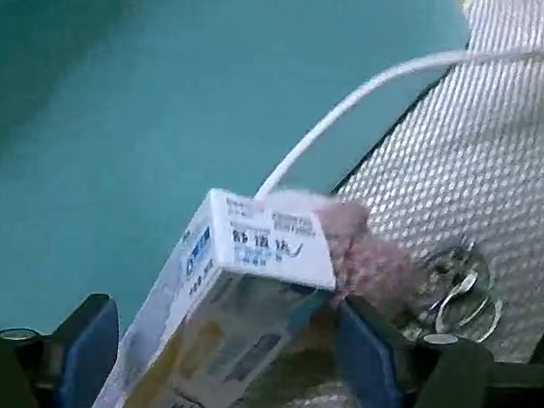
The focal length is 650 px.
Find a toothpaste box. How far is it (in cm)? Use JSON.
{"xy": [248, 273], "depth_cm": 13.5}
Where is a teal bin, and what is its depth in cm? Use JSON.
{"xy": [143, 19], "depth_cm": 17.8}
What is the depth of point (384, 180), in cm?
22.9
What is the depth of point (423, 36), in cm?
23.0
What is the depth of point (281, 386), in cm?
19.8
